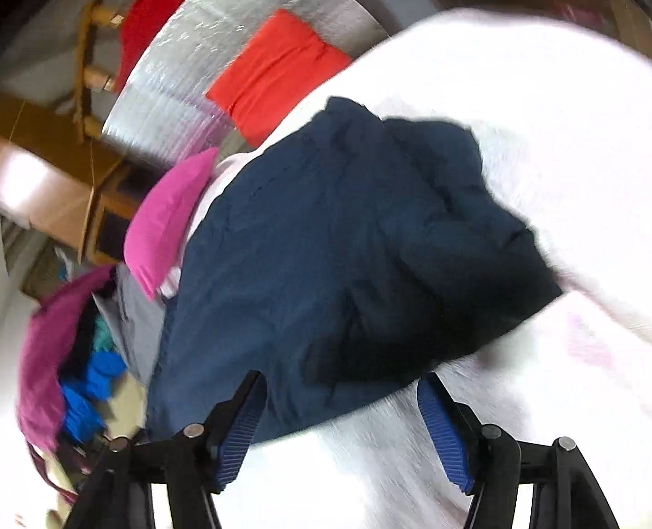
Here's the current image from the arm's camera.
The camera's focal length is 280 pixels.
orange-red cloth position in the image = <280, 68>
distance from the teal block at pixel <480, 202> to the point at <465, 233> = no teal block in this image
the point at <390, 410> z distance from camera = 0.134 m
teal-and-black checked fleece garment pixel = not in frame
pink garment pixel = <167, 217>
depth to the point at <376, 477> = 0.116 m
